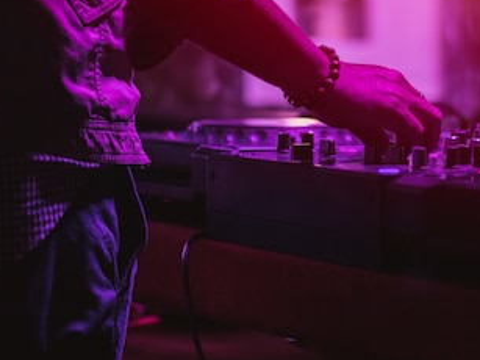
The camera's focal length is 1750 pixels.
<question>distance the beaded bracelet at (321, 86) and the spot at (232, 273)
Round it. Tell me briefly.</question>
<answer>I'd say 29 centimetres.</answer>
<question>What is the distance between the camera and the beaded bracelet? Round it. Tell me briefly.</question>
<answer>Estimated at 180 centimetres.</answer>
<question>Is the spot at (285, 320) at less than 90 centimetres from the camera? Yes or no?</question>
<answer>No</answer>
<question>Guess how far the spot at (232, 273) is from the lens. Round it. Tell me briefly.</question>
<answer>197 centimetres or so.</answer>
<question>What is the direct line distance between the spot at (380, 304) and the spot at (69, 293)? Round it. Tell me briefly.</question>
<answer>~31 centimetres</answer>
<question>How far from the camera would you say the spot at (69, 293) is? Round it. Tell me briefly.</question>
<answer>It's 170 centimetres away.</answer>
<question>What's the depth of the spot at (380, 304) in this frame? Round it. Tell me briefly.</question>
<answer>Roughly 178 centimetres from the viewpoint.</answer>
